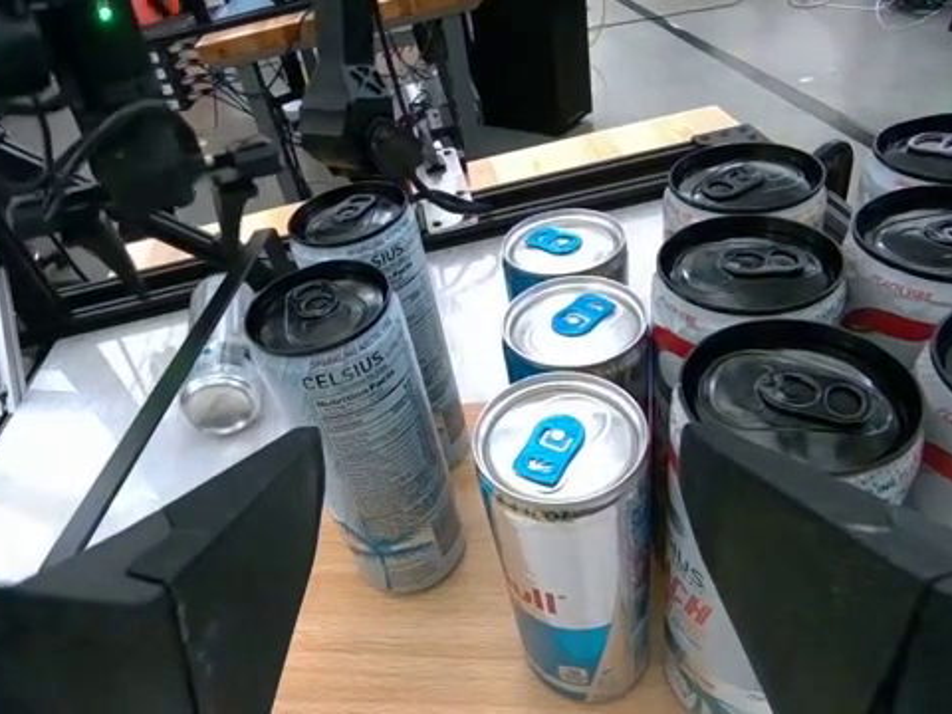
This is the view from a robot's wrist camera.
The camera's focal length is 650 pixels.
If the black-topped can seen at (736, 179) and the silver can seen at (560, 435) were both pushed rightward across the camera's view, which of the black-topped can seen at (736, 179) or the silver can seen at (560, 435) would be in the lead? the black-topped can
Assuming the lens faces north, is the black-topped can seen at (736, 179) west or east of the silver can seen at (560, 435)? east
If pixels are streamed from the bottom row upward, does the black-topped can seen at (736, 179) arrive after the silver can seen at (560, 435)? yes
